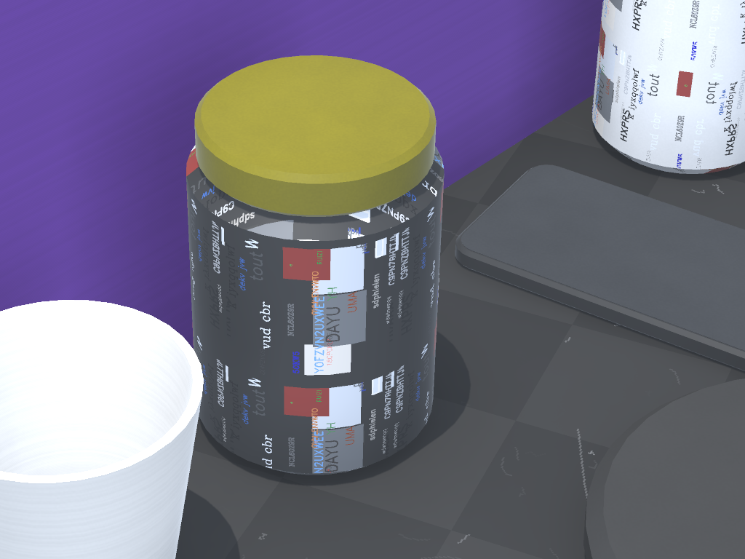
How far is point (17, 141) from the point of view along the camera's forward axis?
23.12 inches

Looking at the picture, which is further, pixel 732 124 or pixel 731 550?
pixel 732 124

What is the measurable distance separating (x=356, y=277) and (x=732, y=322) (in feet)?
0.565

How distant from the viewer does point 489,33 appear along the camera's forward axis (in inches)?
30.00

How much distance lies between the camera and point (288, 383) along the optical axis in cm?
61.5

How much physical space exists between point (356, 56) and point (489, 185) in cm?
10.8

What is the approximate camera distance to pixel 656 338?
0.706 meters

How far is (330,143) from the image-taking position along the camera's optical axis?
0.589 m

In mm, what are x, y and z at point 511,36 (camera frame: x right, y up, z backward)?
(55, 95, -775)

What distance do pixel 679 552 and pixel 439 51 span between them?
9.16 inches

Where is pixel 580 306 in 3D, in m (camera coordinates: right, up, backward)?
(0.075, -0.010, -0.717)

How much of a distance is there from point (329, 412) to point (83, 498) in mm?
113

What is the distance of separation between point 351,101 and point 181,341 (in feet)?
0.309

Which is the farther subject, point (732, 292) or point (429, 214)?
point (732, 292)

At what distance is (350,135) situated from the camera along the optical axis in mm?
592

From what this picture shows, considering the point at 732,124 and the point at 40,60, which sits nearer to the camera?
the point at 40,60

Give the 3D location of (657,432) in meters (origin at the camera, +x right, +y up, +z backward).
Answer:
(0.092, -0.049, -0.637)

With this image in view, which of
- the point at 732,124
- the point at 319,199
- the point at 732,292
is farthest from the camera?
the point at 732,124

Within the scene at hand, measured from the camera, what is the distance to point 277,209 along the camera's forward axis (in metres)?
0.582

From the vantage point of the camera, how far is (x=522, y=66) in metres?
0.790

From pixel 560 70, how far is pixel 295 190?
0.265m

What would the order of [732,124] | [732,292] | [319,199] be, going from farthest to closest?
1. [732,124]
2. [732,292]
3. [319,199]

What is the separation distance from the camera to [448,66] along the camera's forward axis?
0.749m
